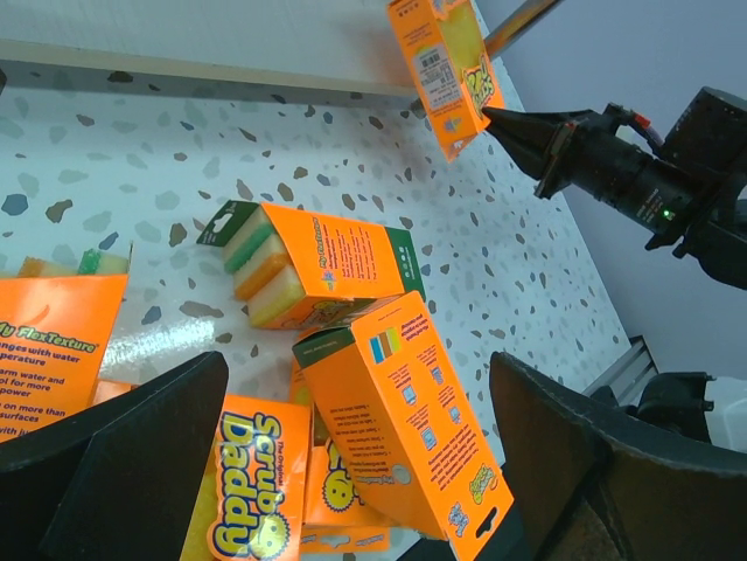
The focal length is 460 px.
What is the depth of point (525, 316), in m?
0.59
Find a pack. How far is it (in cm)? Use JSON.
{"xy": [403, 415], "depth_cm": 26.9}
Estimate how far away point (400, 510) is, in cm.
28.0
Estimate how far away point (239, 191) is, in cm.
38.3
